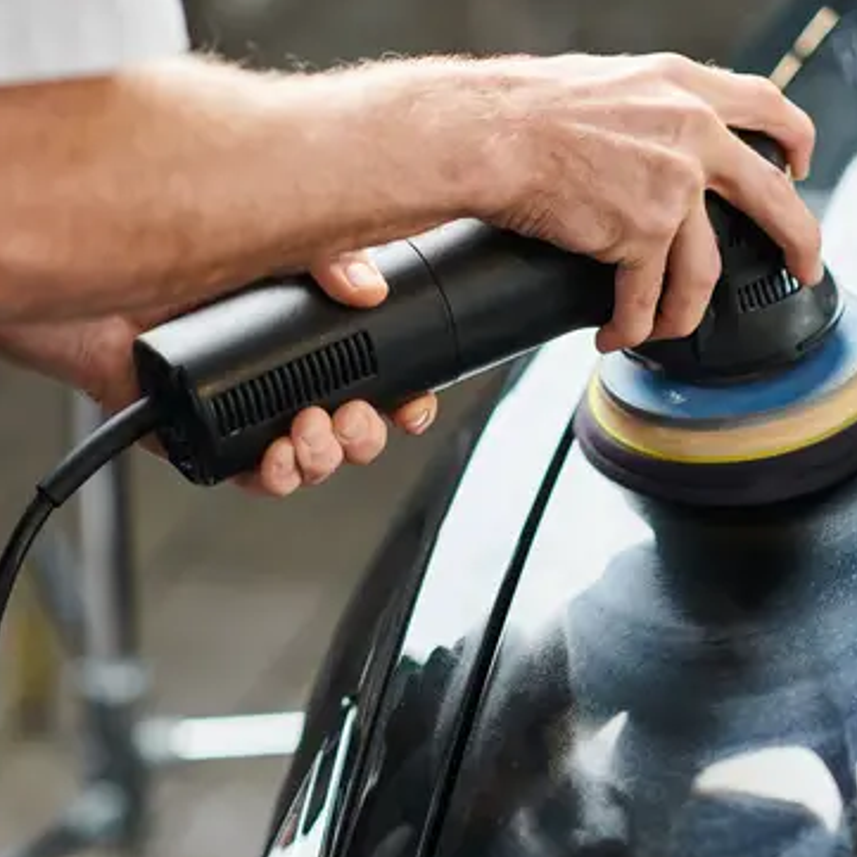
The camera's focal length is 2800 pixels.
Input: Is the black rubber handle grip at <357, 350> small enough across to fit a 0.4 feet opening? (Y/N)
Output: Y
